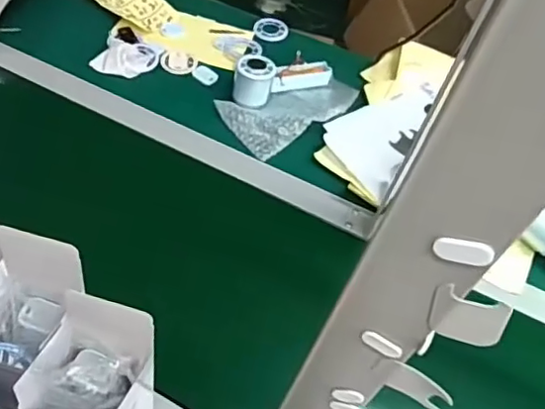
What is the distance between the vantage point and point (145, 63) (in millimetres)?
887

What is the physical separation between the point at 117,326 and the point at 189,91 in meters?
0.52

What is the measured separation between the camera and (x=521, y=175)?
0.17 metres

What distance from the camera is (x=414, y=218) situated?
0.20 metres

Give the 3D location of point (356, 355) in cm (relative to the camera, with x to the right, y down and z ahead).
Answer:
(3.7, 7.1, 28.2)

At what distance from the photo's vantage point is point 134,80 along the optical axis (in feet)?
2.89

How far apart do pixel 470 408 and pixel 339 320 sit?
2.693ft

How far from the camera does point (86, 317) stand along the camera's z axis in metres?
0.44

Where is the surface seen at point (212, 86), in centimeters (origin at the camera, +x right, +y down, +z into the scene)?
(-9.8, -18.1, 88.9)

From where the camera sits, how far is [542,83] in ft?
0.49

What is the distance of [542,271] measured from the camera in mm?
798

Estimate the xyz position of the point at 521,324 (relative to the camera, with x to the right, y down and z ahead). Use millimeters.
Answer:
(359, 178, 926)

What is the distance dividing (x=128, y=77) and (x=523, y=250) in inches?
23.64

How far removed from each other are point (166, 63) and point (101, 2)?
0.670ft

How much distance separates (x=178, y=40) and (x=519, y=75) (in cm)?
85.6

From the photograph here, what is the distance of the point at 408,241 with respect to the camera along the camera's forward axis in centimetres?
20.9

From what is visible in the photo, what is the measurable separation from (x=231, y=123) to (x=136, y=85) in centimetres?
17.5

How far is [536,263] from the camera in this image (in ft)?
2.63
